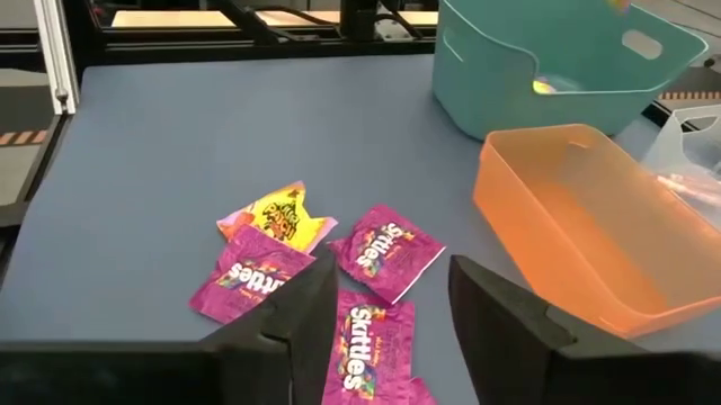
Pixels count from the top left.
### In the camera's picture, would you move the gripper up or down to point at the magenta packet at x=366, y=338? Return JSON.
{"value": "down"}

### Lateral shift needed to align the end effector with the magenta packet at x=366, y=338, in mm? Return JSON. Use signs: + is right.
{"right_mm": -8}

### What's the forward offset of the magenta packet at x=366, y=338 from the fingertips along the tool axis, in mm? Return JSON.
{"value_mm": 104}

